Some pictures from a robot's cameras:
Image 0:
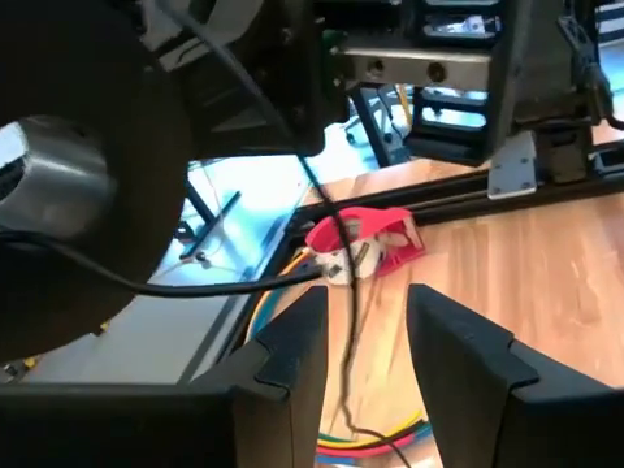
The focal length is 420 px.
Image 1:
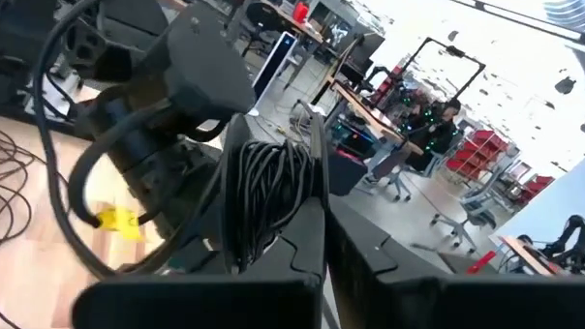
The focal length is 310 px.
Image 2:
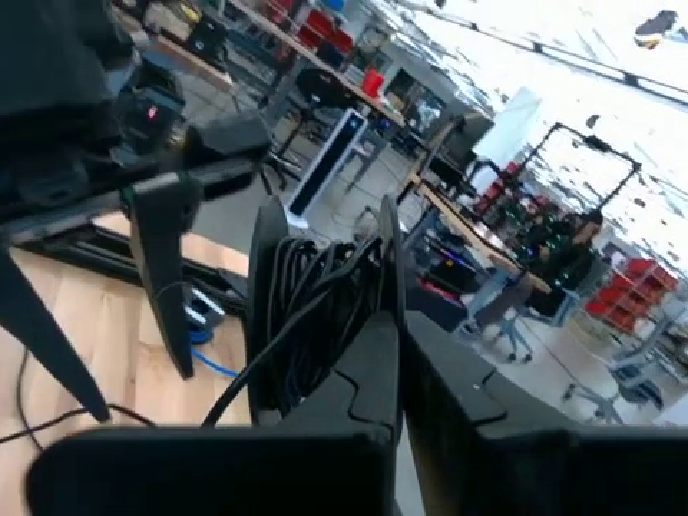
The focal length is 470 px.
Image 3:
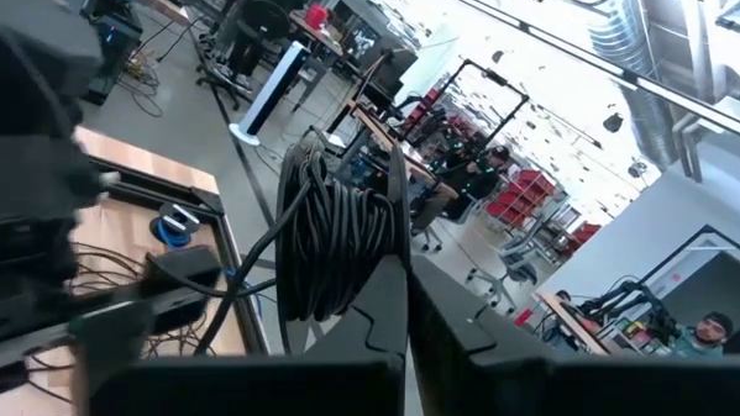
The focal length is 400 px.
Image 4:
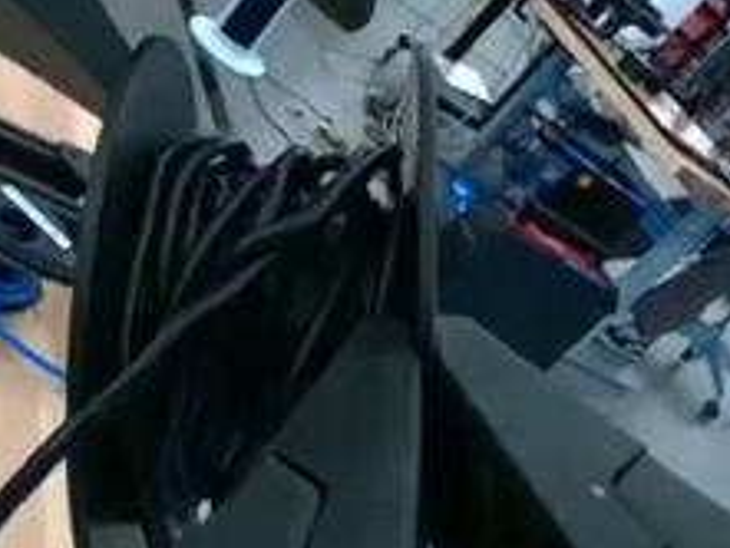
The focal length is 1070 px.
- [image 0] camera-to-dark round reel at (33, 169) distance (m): 0.087
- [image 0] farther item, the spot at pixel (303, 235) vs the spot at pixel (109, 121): spot at pixel (303, 235)
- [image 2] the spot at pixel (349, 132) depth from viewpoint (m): 3.208
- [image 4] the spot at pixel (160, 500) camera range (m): 0.130
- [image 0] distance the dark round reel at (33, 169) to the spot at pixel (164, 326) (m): 2.297
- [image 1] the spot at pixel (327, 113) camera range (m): 3.657
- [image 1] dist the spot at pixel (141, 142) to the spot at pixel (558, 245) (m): 3.202
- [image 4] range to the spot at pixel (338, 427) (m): 0.078
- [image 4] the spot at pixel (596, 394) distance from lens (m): 3.371
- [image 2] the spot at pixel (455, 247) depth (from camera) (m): 3.390
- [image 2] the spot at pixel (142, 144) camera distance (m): 2.414
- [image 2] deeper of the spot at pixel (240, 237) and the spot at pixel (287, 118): spot at pixel (287, 118)
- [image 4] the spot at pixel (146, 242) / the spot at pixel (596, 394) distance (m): 3.341
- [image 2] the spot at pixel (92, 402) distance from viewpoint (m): 0.184
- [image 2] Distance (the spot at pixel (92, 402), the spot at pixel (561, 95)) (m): 4.985
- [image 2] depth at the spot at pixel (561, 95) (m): 4.364
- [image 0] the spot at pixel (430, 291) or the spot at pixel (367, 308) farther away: spot at pixel (367, 308)
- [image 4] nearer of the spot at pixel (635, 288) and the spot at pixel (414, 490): spot at pixel (414, 490)
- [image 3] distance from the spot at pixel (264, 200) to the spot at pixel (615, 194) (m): 3.947
